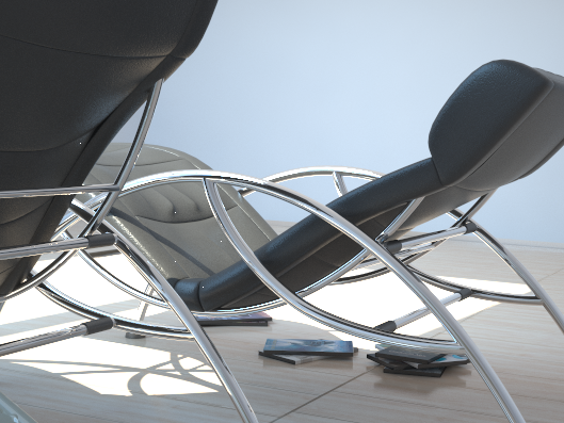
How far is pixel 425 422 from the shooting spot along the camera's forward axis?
253cm

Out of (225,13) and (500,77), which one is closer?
(500,77)

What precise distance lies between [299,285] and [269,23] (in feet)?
18.1

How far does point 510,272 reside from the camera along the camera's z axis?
549cm

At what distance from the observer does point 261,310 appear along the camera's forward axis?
246 cm

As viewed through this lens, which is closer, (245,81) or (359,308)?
(359,308)

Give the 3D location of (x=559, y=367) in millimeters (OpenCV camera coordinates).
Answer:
(958, 537, 3179)

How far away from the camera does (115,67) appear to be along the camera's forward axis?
1.97 meters

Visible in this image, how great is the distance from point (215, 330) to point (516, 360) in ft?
3.82

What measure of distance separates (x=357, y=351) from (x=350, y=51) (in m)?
4.52

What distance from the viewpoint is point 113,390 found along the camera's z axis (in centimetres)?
282

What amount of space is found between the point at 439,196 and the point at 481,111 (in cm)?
29

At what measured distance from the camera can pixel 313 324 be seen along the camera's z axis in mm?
3845

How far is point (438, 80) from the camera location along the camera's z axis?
7177 mm

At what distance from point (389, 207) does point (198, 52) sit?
6.17 m

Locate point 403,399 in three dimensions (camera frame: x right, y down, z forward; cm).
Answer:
(36, 56, 276)

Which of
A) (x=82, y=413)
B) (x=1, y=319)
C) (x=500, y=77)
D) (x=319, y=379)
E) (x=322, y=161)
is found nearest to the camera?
(x=500, y=77)

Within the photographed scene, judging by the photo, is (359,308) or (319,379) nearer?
(319,379)

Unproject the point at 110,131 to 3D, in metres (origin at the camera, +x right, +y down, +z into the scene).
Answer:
(-0.39, -0.18, 2.22)

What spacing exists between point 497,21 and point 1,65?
5.71 m

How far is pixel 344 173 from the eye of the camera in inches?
122

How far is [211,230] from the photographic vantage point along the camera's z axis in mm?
2976

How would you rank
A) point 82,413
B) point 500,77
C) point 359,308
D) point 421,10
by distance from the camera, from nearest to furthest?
point 500,77 → point 82,413 → point 359,308 → point 421,10
